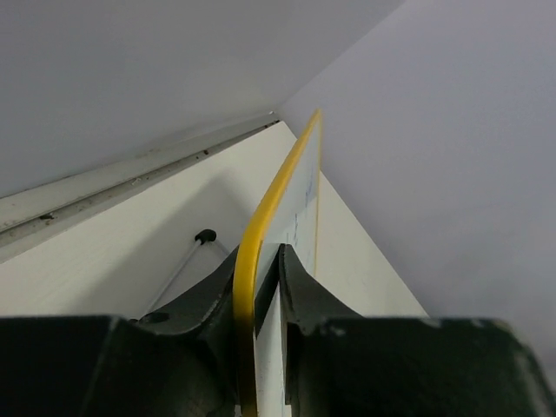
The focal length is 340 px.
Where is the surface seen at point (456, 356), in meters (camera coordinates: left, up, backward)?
(-0.017, -0.014, -0.032)

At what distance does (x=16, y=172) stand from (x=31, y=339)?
238mm

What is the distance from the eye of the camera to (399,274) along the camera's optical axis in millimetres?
915

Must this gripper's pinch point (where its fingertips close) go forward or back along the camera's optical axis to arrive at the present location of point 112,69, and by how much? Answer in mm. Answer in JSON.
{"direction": "forward", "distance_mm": 57}

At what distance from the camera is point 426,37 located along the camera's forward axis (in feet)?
2.31

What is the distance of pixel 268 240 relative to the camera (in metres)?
0.12

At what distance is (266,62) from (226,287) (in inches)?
15.42

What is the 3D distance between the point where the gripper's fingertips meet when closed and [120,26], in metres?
0.14

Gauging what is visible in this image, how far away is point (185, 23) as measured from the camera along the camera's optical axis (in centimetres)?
22.3

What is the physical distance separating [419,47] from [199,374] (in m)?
0.82

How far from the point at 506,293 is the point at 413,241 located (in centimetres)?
26.9

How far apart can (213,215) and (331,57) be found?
1.635 feet

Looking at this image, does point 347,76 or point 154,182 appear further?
point 347,76

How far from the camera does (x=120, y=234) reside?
269mm

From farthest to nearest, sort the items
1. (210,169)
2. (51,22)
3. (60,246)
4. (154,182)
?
(210,169), (154,182), (60,246), (51,22)

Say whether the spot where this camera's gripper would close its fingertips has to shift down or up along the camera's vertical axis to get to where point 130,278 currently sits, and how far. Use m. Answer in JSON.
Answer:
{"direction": "down", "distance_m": 0.032}

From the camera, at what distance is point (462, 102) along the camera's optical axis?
0.73m

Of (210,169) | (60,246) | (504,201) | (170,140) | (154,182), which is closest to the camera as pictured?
(60,246)

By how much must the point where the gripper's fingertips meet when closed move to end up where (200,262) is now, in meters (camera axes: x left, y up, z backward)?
(0.067, -0.030, -0.173)

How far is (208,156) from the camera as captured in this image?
44.8 centimetres

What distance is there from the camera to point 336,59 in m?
0.76

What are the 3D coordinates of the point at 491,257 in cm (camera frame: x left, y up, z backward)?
(-53.3, -11.2, -83.9)

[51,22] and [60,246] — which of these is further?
[60,246]

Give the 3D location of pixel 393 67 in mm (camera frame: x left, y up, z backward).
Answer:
(-255, 316, -739)

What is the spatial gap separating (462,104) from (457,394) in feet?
2.76

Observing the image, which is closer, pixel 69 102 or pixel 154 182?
pixel 69 102

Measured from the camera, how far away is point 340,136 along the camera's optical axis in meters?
0.82
